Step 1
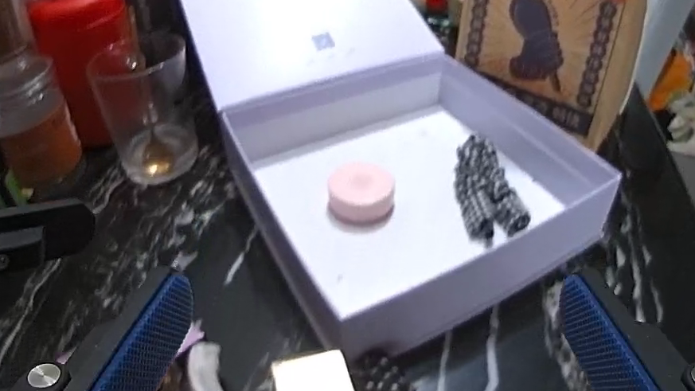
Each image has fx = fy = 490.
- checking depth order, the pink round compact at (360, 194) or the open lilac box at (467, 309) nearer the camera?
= open lilac box
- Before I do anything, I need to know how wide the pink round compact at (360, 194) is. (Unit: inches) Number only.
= 1.9
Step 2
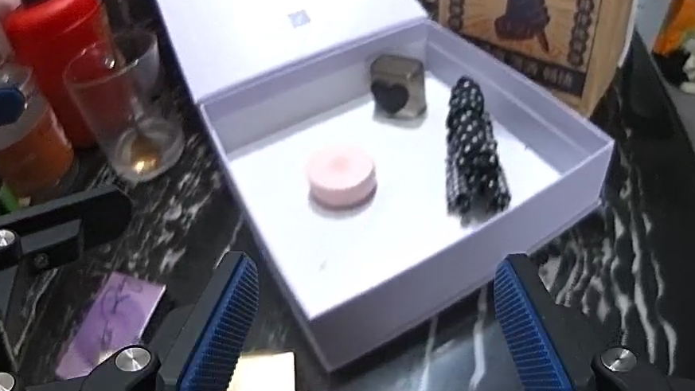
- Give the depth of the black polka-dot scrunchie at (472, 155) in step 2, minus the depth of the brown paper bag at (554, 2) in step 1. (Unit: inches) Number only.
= -2.5
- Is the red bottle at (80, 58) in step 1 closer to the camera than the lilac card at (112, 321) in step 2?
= No
